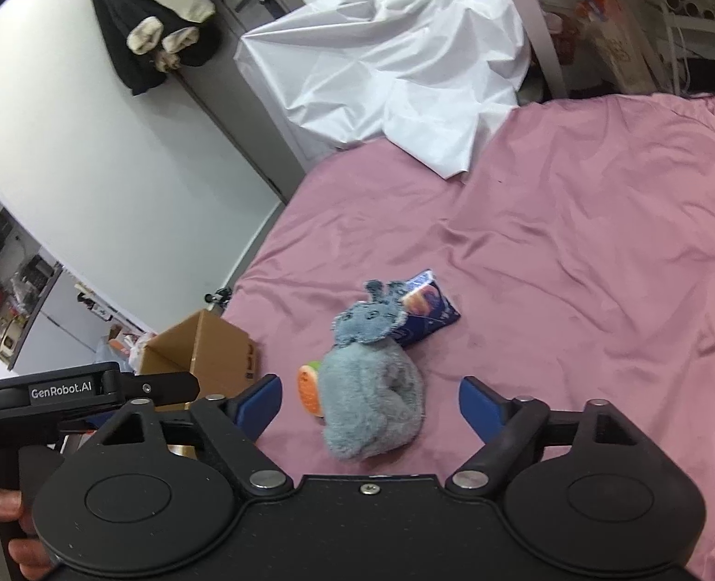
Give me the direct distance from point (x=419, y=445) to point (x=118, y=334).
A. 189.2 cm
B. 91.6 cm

A

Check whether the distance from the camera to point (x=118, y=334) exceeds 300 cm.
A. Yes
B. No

B

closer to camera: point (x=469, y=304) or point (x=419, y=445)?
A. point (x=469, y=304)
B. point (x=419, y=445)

B

